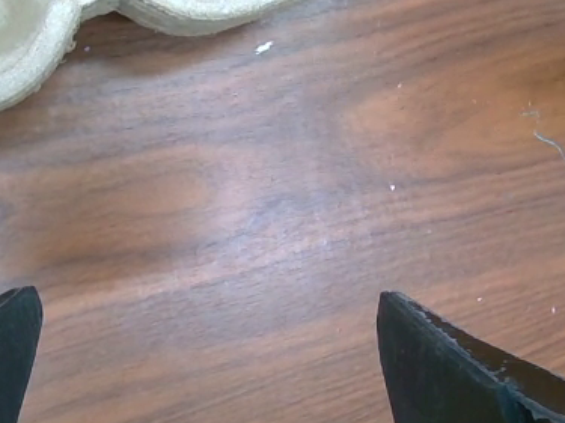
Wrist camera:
**How far away from the viewer does the spot at pixel 534,131 sit? Answer in cm.**
Looks like 30.5 cm.

**How far away from the viewer does the spot at pixel 240,91 sit? Answer in cm.**
Looks like 24.9 cm.

**How far away from the viewer does the spot at pixel 279,369 sit? Answer in cm.**
Looks like 27.3 cm.

**How far away from the viewer does the spot at pixel 220,273 sit? Answer in cm.**
Looks like 25.7 cm.

**How far away from the viewer does the spot at pixel 478,167 sit? Answer in cm.**
Looks like 29.6 cm.

**How far away from the viewer does the spot at pixel 0,255 sit? Answer in cm.**
Looks like 22.4 cm.

**How far away from the viewer does the spot at pixel 187,298 sit? Answer in cm.**
The camera is 25.3 cm from the spot at pixel 187,298.

